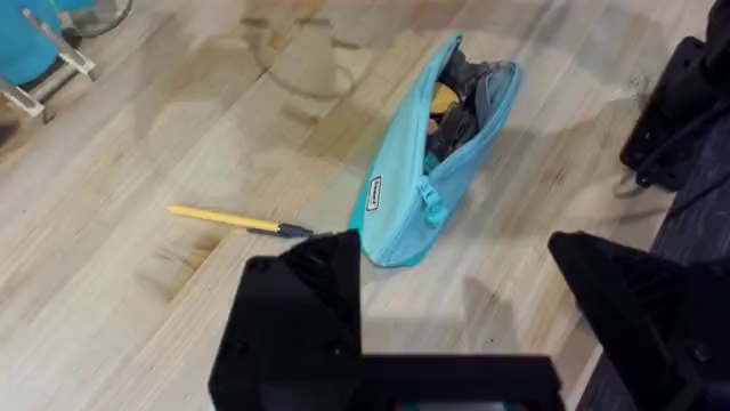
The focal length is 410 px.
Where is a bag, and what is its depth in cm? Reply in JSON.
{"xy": [408, 199], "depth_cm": 33.0}
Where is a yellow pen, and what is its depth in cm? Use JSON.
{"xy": [285, 230], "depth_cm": 40.5}
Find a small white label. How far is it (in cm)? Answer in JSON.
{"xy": [376, 183], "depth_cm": 37.4}
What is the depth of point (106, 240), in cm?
40.5
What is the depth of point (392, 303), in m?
0.395
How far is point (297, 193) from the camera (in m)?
0.427
